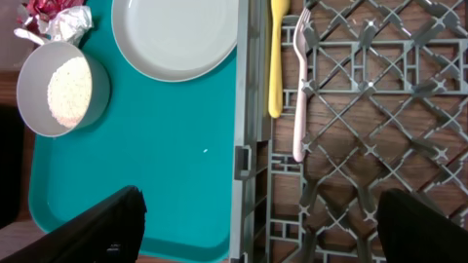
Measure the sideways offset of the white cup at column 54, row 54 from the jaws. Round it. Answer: left 28 cm
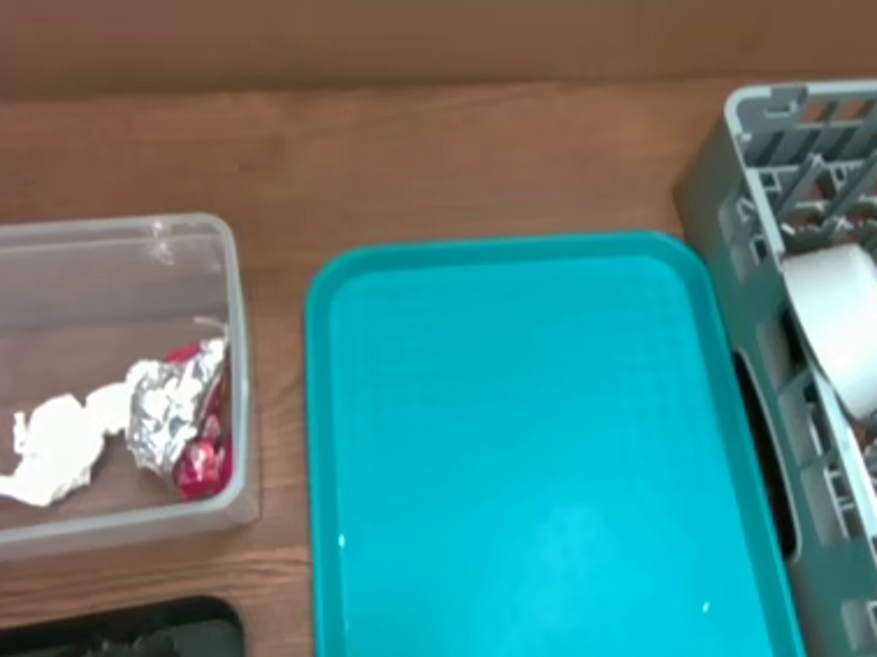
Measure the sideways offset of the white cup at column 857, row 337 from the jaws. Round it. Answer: right 19 cm
